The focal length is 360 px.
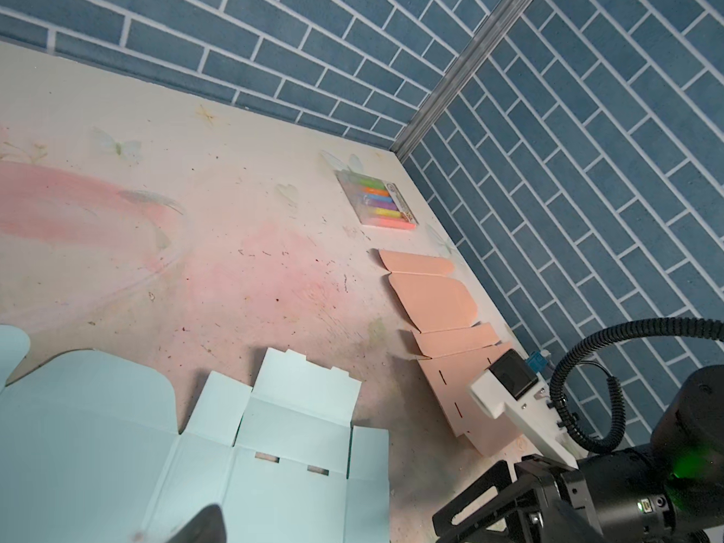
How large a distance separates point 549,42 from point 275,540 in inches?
33.83

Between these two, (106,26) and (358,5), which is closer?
(106,26)

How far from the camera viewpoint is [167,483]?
0.804 feet

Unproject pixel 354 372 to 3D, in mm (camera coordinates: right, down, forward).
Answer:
(-8, 108, 403)

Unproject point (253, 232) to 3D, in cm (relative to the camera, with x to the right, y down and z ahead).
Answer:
(-12.6, -3.9, 44.1)

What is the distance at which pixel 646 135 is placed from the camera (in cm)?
62.0

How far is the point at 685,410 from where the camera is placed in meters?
0.195

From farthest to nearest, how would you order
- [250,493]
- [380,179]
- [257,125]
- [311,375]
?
[380,179]
[257,125]
[311,375]
[250,493]

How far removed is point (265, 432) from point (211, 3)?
0.485 metres

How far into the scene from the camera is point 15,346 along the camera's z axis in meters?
0.247

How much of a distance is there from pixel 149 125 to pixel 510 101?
0.660 metres

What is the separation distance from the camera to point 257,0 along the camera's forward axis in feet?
1.701

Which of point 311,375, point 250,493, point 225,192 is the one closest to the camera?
point 250,493

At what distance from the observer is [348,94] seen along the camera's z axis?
2.382 ft

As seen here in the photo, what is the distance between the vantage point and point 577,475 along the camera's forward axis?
0.717 feet

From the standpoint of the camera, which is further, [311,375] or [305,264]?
[305,264]

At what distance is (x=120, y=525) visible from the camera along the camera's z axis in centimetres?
21.9

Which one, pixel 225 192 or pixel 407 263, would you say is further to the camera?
pixel 407 263

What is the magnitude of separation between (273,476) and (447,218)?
27.98 inches

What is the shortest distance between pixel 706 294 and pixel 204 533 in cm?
78.6

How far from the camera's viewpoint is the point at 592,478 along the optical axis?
0.777 ft

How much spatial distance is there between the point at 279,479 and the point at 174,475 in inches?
3.05

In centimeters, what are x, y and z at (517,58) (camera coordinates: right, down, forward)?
(31.5, -39.6, 75.9)
